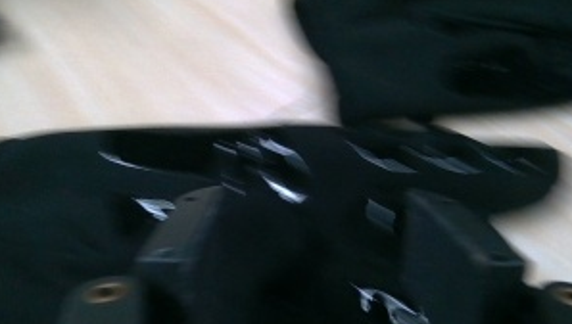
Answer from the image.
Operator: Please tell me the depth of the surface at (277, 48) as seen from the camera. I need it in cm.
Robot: ~20.6 cm.
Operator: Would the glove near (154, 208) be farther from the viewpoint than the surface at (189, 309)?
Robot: Yes.
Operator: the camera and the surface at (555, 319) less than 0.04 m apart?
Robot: No.
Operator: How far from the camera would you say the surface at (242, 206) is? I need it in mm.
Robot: ~131 mm.
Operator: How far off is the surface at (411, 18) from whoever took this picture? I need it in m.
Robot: ~0.192 m.
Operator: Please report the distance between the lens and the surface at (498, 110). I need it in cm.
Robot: ~17.7 cm.
